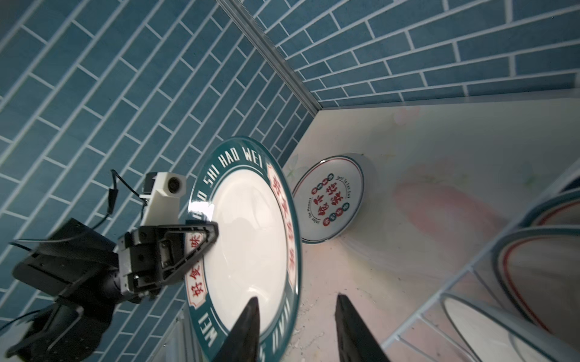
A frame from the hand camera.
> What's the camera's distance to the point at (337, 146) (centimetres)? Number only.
53.2
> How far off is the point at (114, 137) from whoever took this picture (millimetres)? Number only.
482
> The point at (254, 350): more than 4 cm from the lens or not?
yes
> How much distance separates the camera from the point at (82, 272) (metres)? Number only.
0.232
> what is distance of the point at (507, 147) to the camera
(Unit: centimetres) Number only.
28.0
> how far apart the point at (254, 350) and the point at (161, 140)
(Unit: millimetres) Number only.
588
